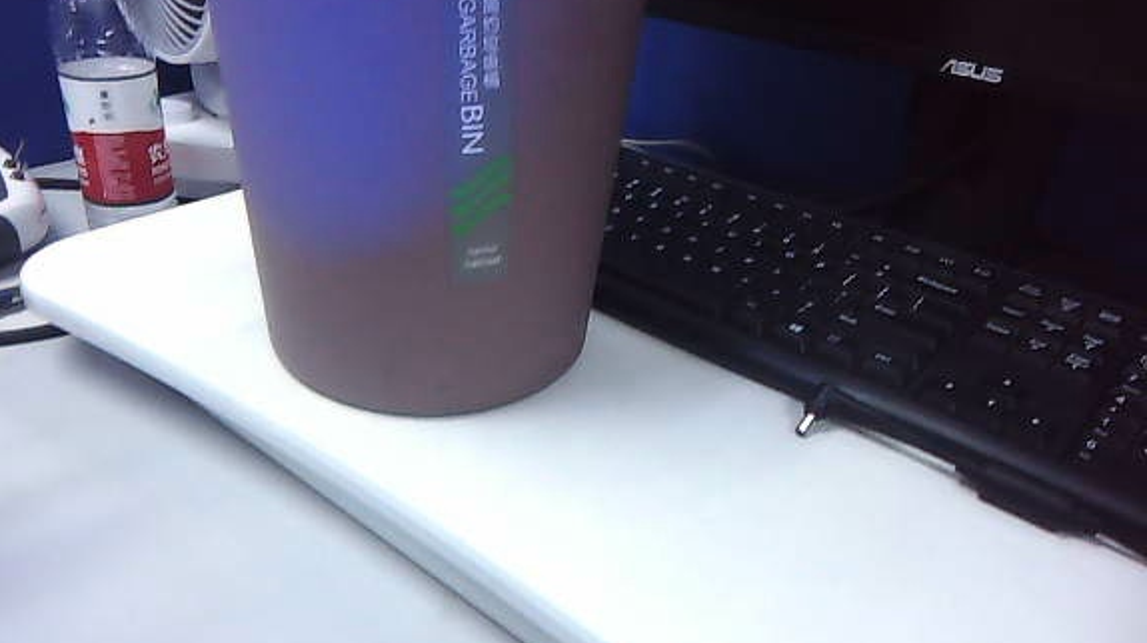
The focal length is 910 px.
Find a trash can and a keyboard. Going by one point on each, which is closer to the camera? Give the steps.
Trash can: pixel (430, 32), depth ≈ 31.6 cm
Keyboard: pixel (1008, 372), depth ≈ 42.8 cm
Comparison: 31.6 < 42.8
Answer: trash can
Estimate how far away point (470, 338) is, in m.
0.396
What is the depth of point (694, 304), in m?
0.484
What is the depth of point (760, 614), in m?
0.331
